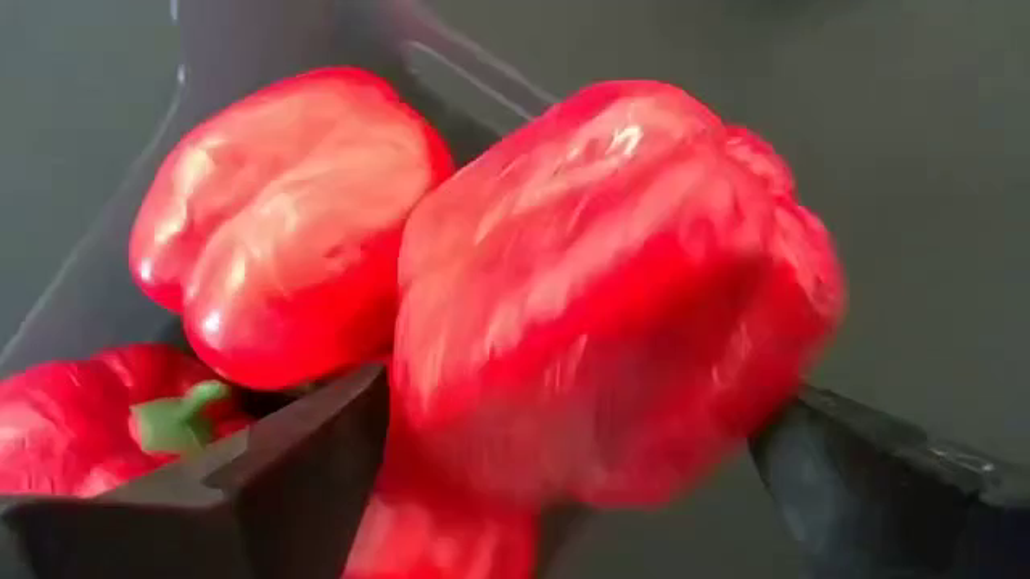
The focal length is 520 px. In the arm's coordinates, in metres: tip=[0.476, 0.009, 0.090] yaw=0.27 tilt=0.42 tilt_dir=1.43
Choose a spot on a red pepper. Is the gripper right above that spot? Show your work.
Red pepper: at (604, 298)
Spot straight below the gripper: (567, 386)
Error right in the image ≈ -0.004 m
Error up in the image ≈ 0.018 m
Image right, in the arm's axes = (cos(yaw), sin(yaw)) = (cos(0.27), sin(0.27)) = (0.964, 0.267)
Image up, in the arm's axes = (-sin(yaw), cos(yaw)) = (-0.267, 0.964)
Move = error right × image right + error up × image up = -0.004 × (0.964, 0.267) + 0.018 × (-0.267, 0.964) = (-0.009, 0.016) m
Goal = tip + move = (0.476, 0.009) + (-0.009, 0.016) = (0.467, 0.025) m
Distance to move = √((-0.009)² + 0.016²) = 0.018 m
Lined up (within 0.02 m)? 0.018 < 0.02, so yes
